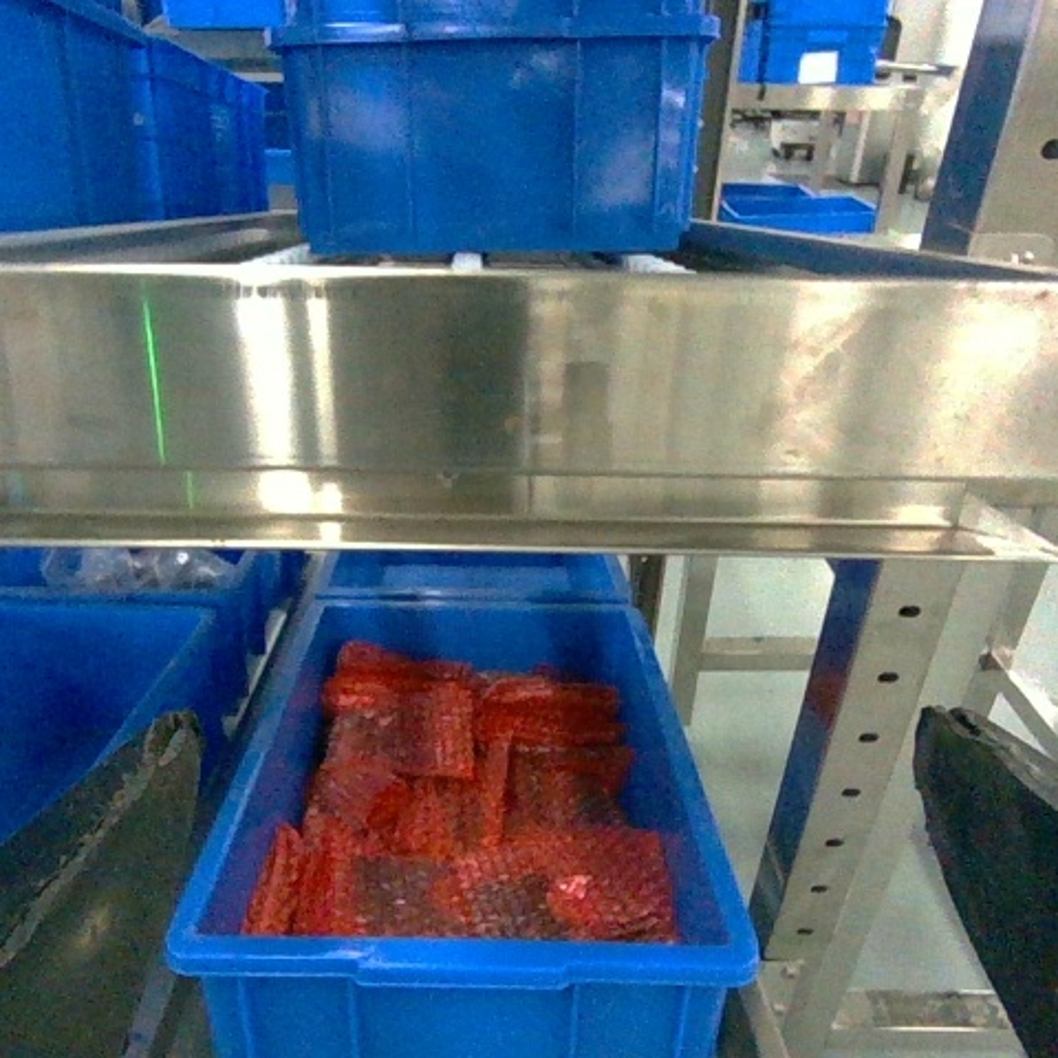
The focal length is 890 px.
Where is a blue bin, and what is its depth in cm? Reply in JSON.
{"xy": [285, 997], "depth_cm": 51.6}
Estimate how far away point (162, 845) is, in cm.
8.8
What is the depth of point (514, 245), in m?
0.74
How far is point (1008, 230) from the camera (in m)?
0.40
